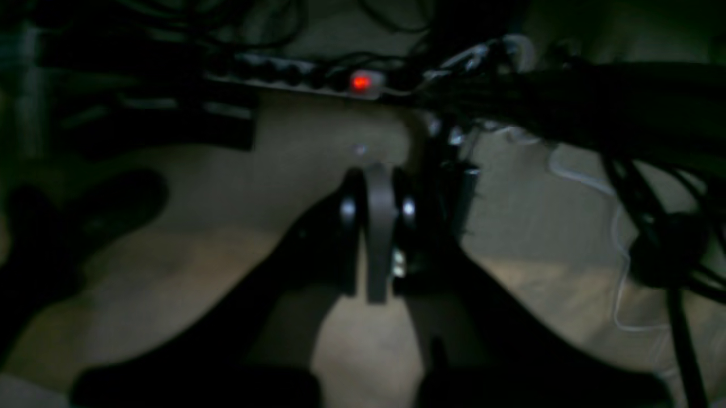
**Question:** What's the depth of the spot at (578, 267) in this frame? Reply in plain English.
**Answer:** The spot at (578, 267) sits 0.41 metres from the camera.

